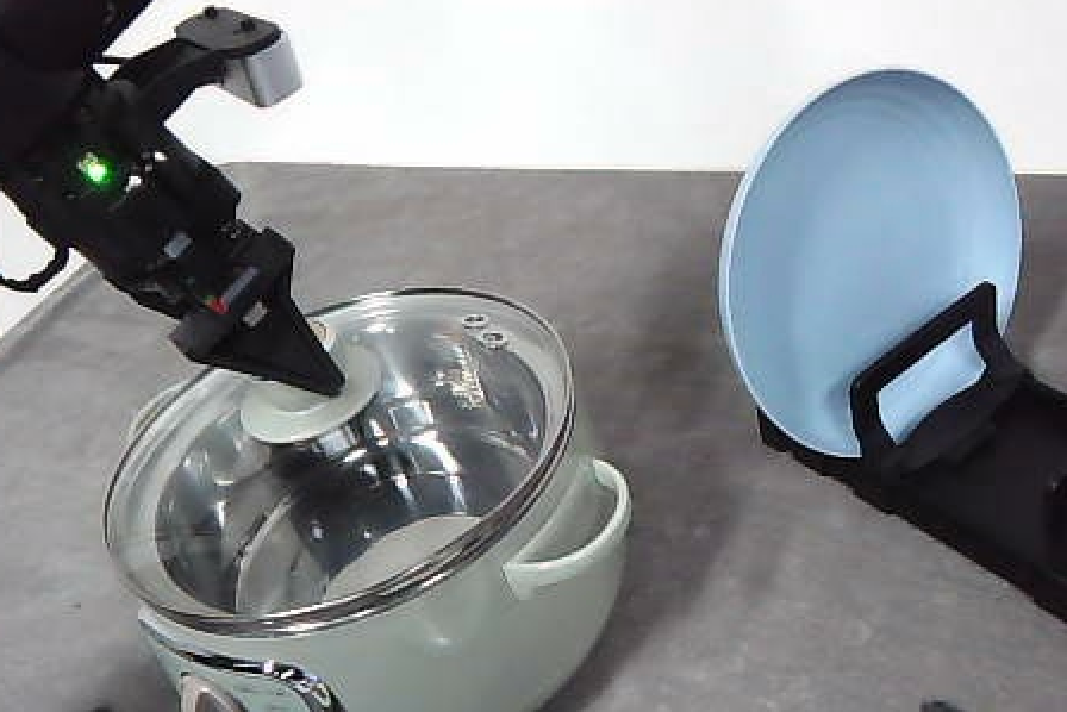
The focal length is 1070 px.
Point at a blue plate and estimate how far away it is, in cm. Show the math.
Position in the image: (877, 205)
Edges: (737, 362), (994, 138)
Size in pixels = sqrt((994 - 737)^2 + (362 - 138)^2) = 341 px
Real size ≈ 19.1 cm
Depth = focal length * real size / size in pixels = 1070 * 19.1 / 341 = 59.9 cm
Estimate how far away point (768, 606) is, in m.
0.563
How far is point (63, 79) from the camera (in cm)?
36.8
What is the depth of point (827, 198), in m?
0.569
